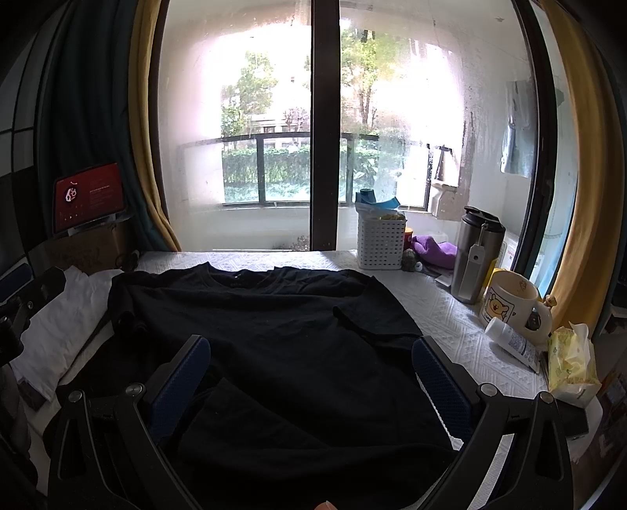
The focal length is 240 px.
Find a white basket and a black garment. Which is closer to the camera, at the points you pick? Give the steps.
White basket: pixel (379, 238), depth ≈ 47.8 cm
Black garment: pixel (310, 406), depth ≈ 21.8 cm
Depths: 21.8 < 47.8
Closer to the camera: black garment
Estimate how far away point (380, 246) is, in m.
0.48
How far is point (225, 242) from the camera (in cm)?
69.1
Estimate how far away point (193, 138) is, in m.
0.52
